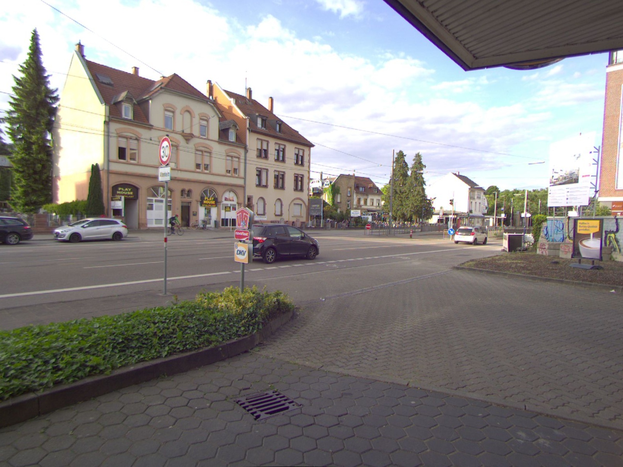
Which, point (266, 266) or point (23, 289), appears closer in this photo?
point (23, 289)

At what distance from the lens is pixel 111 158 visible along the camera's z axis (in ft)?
106

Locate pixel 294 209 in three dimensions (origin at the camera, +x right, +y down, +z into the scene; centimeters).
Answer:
(-242, -317, 5220)

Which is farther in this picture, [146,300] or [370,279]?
[370,279]

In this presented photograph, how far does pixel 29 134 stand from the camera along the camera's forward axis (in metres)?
37.7

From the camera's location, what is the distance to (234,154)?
43.2m

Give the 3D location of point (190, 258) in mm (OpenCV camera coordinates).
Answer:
(-4616, 933, 14430)

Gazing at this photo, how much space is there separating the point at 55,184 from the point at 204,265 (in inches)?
1360

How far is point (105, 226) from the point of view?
81.1ft

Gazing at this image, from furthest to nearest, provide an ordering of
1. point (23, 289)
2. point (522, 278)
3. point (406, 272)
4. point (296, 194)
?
point (296, 194) → point (406, 272) → point (522, 278) → point (23, 289)

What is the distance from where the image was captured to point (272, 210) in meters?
48.5

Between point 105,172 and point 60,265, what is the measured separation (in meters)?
23.4

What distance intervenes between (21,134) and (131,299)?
1623 inches

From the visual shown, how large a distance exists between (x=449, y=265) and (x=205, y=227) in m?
29.2

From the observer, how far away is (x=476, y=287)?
963 cm

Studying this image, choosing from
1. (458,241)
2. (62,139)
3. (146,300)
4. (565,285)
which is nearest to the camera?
(146,300)

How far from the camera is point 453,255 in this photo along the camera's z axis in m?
18.9

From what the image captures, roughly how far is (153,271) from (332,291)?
570cm

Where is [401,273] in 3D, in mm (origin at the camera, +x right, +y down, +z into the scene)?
(2872, 1227, 12413)

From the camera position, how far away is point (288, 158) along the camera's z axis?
50.4 meters

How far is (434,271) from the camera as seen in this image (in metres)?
13.1

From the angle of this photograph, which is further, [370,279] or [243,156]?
[243,156]

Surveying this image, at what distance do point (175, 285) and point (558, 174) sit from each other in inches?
727
